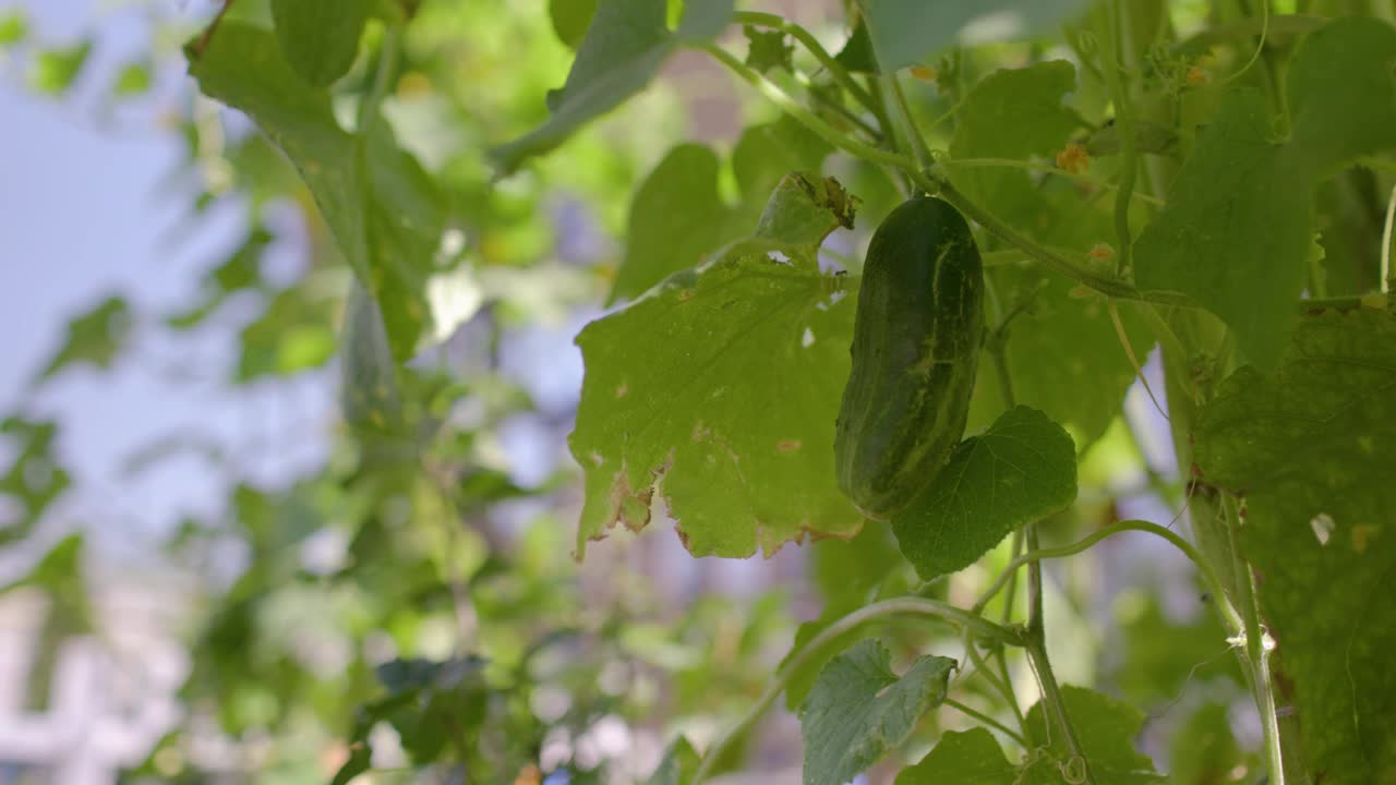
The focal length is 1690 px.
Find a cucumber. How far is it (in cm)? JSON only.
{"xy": [909, 357], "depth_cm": 59.3}
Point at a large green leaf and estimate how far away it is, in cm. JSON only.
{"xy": [1047, 317], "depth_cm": 76.1}
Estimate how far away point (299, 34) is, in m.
0.711
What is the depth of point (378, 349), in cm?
83.4
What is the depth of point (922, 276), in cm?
59.4
